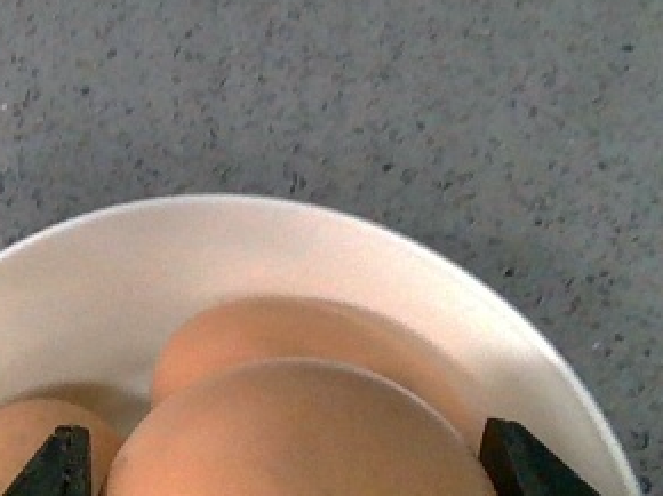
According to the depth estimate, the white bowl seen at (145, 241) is 5.7 inches from the camera.
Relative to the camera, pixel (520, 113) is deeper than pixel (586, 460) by 3.7 inches.
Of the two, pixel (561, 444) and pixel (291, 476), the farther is pixel (561, 444).
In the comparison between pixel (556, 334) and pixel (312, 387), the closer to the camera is pixel (312, 387).
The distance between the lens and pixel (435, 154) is 8.5 inches.
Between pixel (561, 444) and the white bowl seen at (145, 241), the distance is 2.7 inches.
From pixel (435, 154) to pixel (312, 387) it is 5.3 inches.
